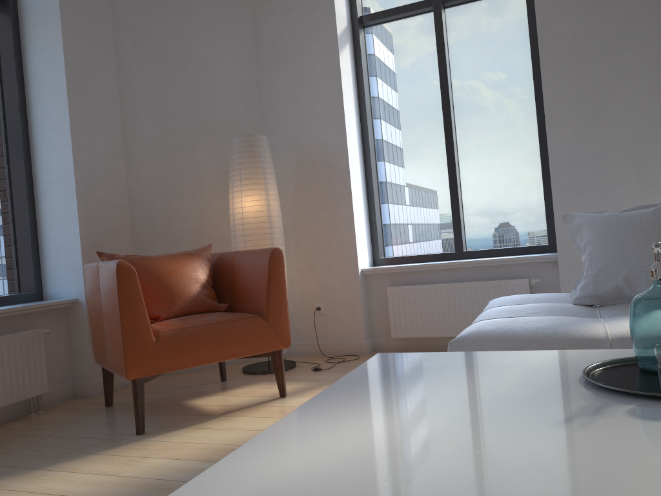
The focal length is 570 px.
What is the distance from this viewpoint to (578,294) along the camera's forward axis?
2.42 metres

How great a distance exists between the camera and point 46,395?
3.29 m

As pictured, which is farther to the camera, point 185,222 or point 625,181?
point 185,222

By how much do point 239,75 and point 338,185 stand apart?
1.10 metres

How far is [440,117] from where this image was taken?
13.9 feet

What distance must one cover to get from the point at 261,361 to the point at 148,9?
2569 mm

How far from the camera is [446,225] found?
423 cm

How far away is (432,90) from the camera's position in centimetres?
425

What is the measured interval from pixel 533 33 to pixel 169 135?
258 cm

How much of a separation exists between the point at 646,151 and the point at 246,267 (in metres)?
2.40

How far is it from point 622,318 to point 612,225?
23.0 inches

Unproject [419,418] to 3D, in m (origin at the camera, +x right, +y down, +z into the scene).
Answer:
(0.16, 0.30, 1.01)

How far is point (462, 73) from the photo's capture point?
4161 millimetres

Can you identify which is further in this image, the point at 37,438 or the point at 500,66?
the point at 500,66

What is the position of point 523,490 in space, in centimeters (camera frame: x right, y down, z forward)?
(23, 29, 69)

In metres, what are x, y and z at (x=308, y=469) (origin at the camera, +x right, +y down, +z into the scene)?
(-0.03, 0.32, 0.82)

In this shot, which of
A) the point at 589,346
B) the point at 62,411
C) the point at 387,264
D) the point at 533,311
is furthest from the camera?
the point at 387,264

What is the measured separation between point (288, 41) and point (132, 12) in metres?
1.09

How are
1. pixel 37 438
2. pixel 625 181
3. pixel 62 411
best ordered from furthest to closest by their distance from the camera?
pixel 625 181 → pixel 62 411 → pixel 37 438

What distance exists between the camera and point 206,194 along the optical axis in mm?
4077

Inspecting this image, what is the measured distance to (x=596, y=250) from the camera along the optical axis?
2417mm

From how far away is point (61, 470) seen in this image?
221 centimetres

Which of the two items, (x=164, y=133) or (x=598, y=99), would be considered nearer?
(x=598, y=99)
